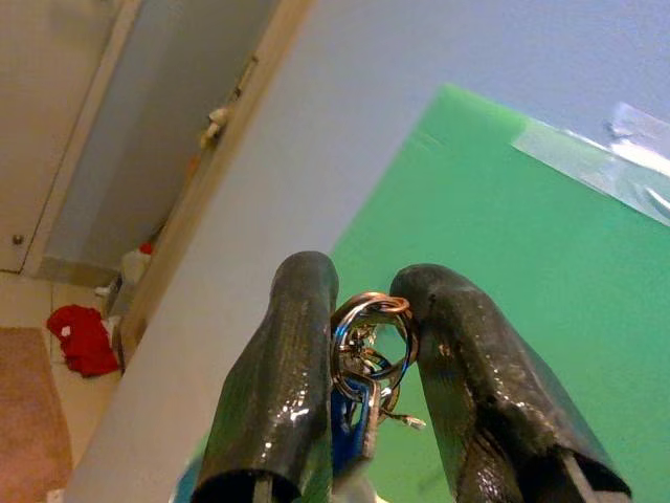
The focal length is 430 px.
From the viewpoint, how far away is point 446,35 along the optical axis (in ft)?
1.234

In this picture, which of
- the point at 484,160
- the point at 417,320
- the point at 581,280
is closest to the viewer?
the point at 417,320

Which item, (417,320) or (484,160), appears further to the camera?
(484,160)

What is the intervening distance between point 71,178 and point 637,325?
1394 millimetres

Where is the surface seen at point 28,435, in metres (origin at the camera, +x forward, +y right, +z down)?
(0.935, -0.673, 0.419)

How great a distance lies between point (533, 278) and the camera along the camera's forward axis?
26.4cm

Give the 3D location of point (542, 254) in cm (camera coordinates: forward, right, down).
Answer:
(26.4, 13.2, 0.5)

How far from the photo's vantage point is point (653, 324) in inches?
8.49

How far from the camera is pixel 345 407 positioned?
0.091m

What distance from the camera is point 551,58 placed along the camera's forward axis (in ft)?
0.966

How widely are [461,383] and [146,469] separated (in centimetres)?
68.6

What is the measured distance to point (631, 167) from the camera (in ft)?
0.782

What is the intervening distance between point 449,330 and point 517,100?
28.5 centimetres

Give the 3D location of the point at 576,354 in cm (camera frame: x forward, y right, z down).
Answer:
(23.7, 13.7, 6.1)

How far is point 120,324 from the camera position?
48.07 inches

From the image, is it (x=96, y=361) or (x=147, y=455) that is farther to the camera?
(x=96, y=361)

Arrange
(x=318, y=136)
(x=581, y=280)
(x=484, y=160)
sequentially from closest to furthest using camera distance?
(x=581, y=280), (x=484, y=160), (x=318, y=136)

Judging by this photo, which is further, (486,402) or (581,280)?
(581,280)

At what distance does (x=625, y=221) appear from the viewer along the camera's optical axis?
0.236 metres

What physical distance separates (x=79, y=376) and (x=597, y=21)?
1291 millimetres

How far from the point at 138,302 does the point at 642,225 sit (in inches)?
46.31

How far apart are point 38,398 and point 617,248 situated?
3.991 ft

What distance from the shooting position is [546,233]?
0.265 meters
